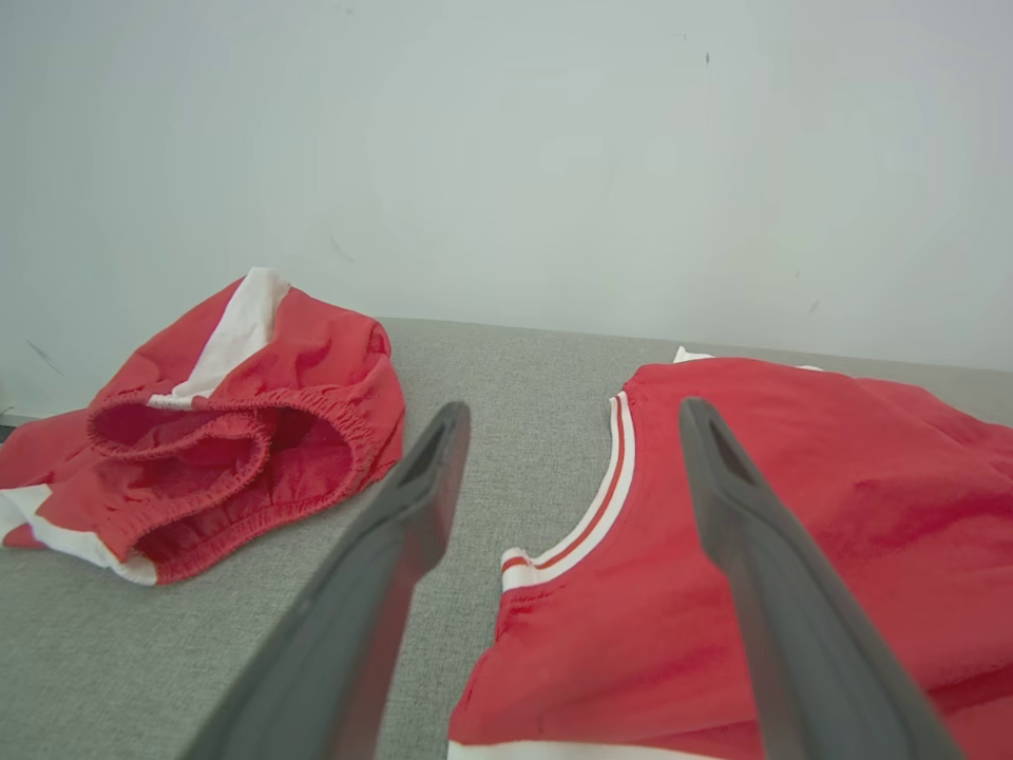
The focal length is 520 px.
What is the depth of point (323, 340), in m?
0.318
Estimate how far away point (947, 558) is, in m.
0.237
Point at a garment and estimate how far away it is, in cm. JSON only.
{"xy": [236, 431], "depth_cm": 23.8}
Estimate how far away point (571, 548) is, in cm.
24.5
